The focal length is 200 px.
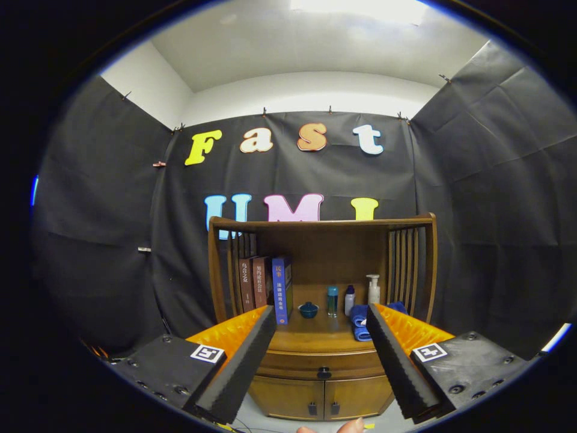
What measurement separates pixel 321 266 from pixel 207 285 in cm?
78.4

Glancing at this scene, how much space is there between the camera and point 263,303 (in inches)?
23.11

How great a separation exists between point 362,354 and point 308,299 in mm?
390

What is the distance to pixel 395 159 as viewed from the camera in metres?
1.135

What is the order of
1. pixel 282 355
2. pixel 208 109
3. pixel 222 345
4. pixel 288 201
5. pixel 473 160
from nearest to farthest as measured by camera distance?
pixel 222 345 → pixel 282 355 → pixel 473 160 → pixel 288 201 → pixel 208 109

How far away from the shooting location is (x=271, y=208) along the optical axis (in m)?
1.149

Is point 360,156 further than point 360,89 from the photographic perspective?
No

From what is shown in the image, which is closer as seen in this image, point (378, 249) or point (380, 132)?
point (378, 249)

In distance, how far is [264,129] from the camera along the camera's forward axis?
1.324 metres

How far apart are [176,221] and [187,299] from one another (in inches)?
23.73

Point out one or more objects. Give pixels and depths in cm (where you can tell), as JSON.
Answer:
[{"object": "countertop", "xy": [317, 334], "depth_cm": 49.4}, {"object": "white bottle", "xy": [348, 299], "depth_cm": 61.6}, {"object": "small dark knob", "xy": [324, 373]}, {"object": "wooden cabinet", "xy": [323, 252], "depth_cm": 75.6}, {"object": "pump bottle", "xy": [373, 290], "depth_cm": 60.3}, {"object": "small blue bowl", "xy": [308, 310], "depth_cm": 61.5}]

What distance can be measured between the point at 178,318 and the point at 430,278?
4.914ft

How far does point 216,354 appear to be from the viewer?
64 millimetres

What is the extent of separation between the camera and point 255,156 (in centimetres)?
126.4

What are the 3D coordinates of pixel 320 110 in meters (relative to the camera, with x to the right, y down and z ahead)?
(0.212, -0.981, 1.354)

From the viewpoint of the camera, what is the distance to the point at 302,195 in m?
1.150

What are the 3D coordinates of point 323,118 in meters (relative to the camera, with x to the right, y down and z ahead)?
(0.229, -0.855, 1.309)

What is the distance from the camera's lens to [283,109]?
1.393 metres
